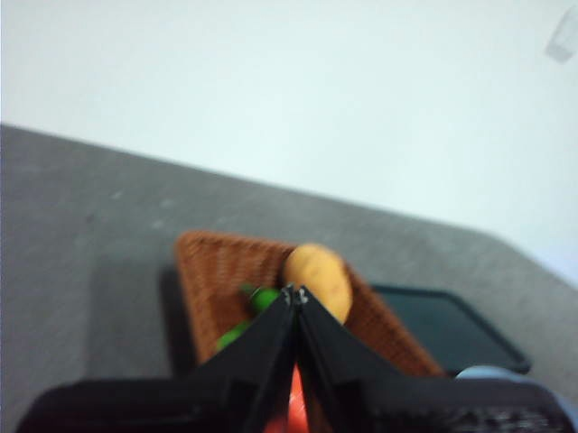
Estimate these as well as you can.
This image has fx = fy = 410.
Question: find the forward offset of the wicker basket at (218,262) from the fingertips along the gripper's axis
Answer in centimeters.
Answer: 24.8 centimetres

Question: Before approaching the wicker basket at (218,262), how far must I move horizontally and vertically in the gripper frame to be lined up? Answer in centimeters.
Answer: left by 7.7 centimetres; down by 11.2 centimetres

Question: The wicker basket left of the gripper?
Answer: yep

